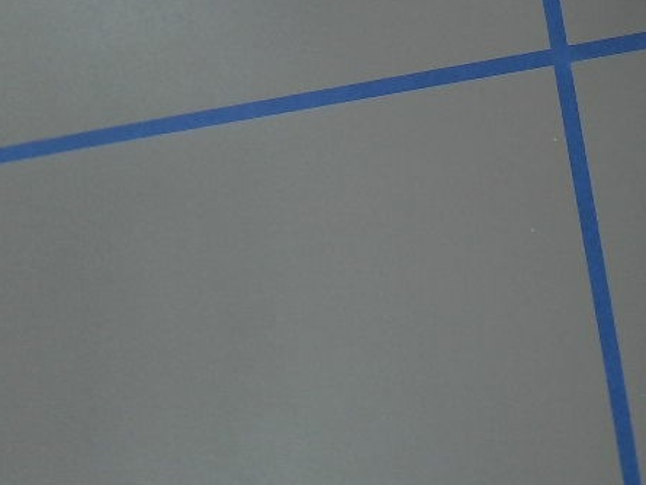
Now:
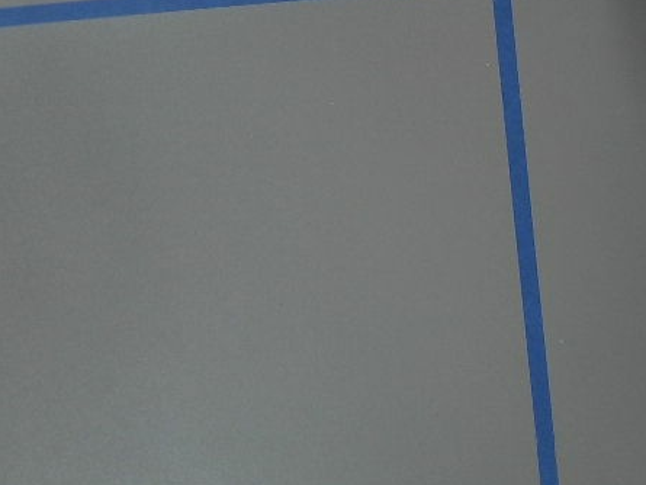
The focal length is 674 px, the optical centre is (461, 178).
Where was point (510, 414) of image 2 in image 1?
[600, 465]
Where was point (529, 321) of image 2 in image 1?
[612, 376]
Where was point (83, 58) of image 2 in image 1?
[201, 161]
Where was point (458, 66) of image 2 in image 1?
[527, 142]
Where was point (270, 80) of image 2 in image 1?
[361, 168]
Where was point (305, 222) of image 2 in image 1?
[399, 294]
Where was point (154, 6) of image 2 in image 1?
[258, 111]
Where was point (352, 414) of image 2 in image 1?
[452, 468]
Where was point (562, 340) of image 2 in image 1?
[645, 393]
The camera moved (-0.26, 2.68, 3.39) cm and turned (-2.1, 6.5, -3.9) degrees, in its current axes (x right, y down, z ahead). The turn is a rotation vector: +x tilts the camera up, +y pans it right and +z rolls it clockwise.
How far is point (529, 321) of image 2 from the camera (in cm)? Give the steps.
Match in image 1: (612, 376)
Lens distortion: small
Without the rotation = (612, 376) rotated by (2.1, -6.5, 3.9) degrees = (520, 353)
Disparity in y = 353 − 321 = 32 px
Pixels from centre = 353 − 178 = 175 px
Depth = (focal length × move down − pixels from centre × move ahead) / disparity = (674 × 2.68 − 175 × 3.39) / 32 = (1806.32 − 593.25) / 32 = 1213.07 / 32 = 37.9 cm
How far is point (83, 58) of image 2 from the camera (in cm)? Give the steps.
Match in image 1: (201, 161)
Lens distortion: small
Without the rotation = (201, 161) rotated by (2.1, -6.5, 3.9) degrees = (111, 113)
Disparity in y = 113 − 58 = 55 px
Pixels from centre = 113 − 178 = -65 px
Depth = (focal length × move down − pixels from centre × move ahead) / disparity = (674 × 2.68 − (-65) × 3.39) / 55 = (1806.32 − (-220.35)) / 55 = 2026.67 / 55 = 36.8 cm
